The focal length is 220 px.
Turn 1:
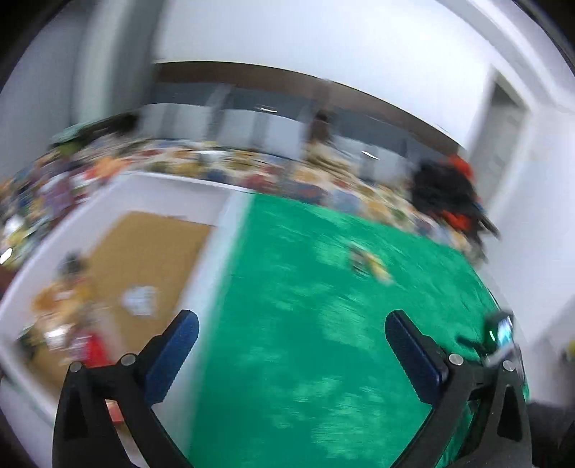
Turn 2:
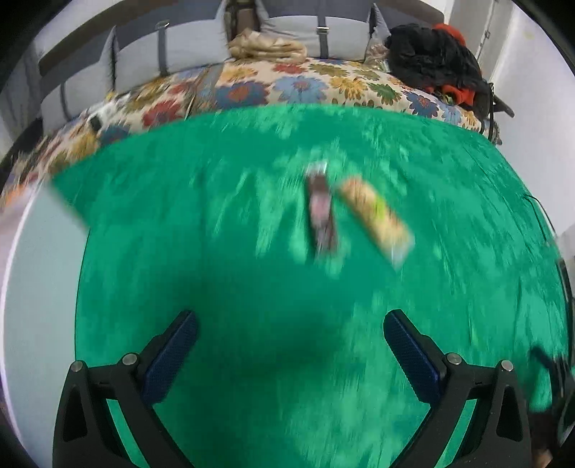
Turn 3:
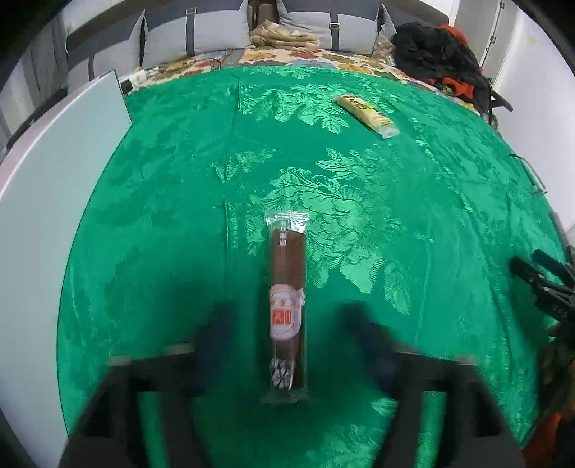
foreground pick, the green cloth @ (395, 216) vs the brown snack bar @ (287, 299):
The brown snack bar.
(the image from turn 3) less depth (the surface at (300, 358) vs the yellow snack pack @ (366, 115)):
The surface at (300, 358).
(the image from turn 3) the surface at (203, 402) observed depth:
0.096m.
